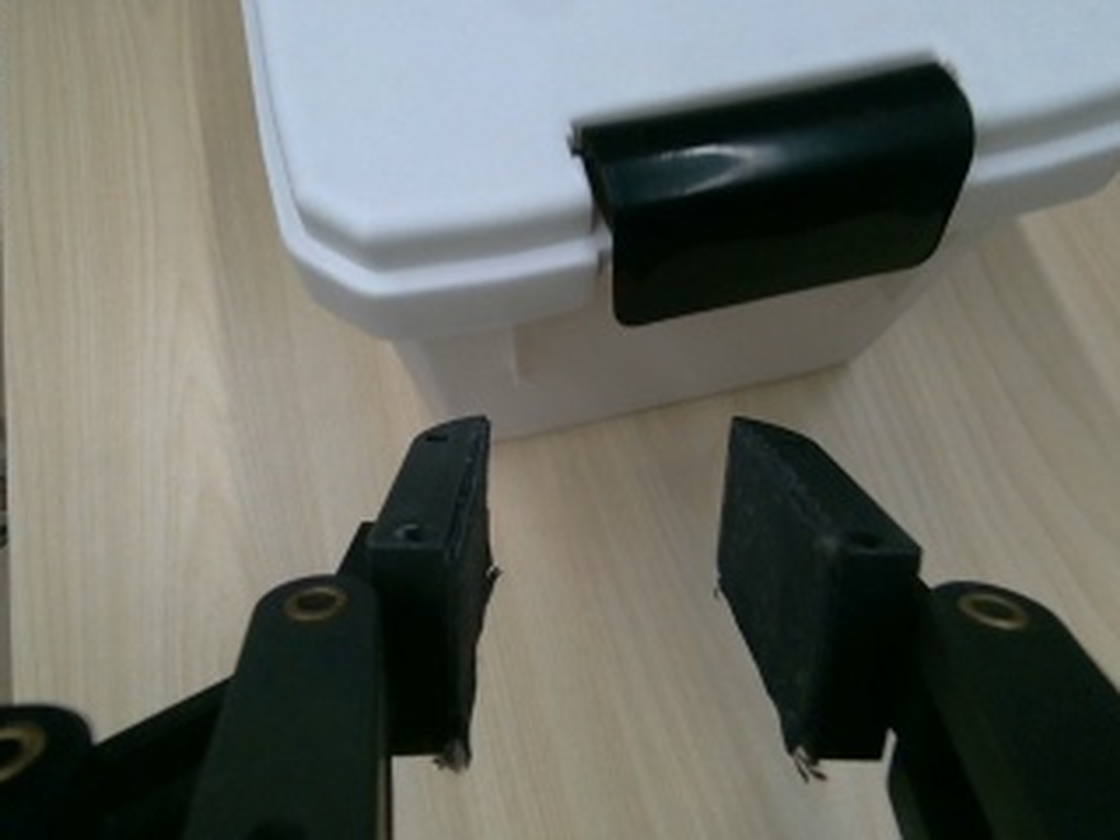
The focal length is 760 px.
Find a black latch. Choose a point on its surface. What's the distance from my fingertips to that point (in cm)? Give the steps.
Where the fingertips would meet: pixel (591, 464), depth ~ 11.2 cm
Black latch: pixel (782, 194), depth ~ 13.3 cm
Forward = object depth - fingertip depth = 13.3 - 11.2 = 2.1 cm
Right of the fingertips ~ 3.5 cm
Down from the fingertips ~ -4.6 cm
Total distance = sqrt(forward**2 + right**2 + down**2) = sqrt(2.1**2 + 3.5**2 + (-4.6)**2) = 6.1 cm
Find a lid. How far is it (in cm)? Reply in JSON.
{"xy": [432, 99], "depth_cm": 13.7}
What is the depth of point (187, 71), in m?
0.323
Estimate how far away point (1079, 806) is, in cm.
4.8
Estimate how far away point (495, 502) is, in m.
0.262
